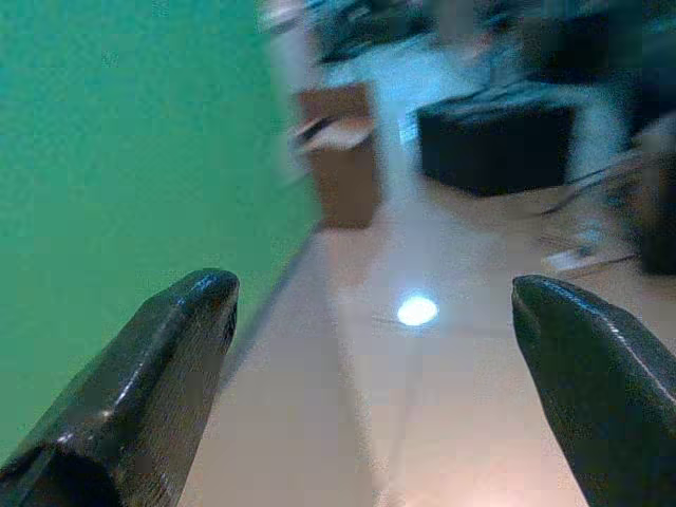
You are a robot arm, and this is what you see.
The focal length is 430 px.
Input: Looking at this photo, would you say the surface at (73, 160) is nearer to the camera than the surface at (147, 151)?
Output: yes
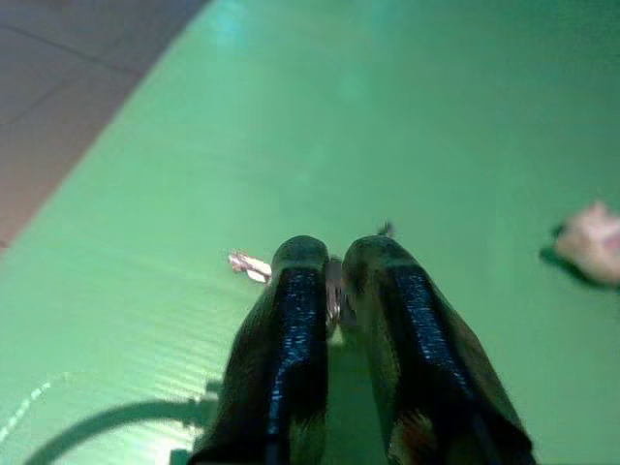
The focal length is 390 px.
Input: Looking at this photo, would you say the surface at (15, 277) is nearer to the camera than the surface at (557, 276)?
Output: yes
